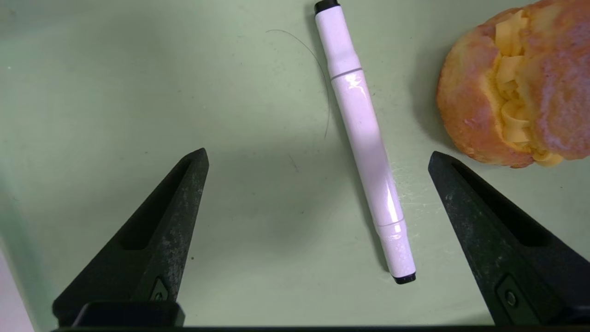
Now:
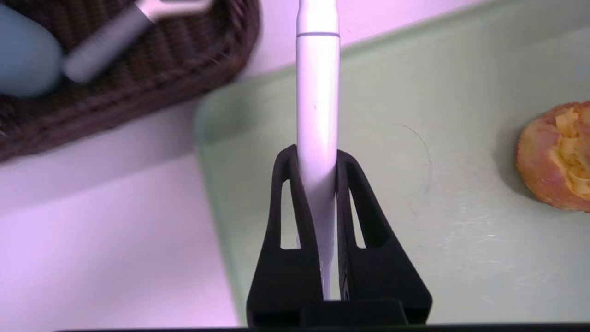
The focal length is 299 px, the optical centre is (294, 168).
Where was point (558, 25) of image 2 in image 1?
out of view
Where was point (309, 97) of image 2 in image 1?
moved
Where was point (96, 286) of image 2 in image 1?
out of view
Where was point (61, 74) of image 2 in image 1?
out of view
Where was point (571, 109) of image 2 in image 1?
[519, 13]
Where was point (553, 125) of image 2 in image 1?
[491, 38]
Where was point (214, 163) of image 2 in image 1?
out of view
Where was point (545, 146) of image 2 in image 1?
[476, 70]
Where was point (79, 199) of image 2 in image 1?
out of view
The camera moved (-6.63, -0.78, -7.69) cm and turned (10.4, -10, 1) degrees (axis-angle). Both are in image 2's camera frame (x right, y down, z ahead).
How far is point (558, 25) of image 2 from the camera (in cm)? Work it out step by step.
Same point in image 1: out of view, so can't triangulate
Depth ≈ 23.2 cm
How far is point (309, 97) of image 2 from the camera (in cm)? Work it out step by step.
Same point in image 1: it moved, so can't triangulate
Depth ≈ 10.4 cm
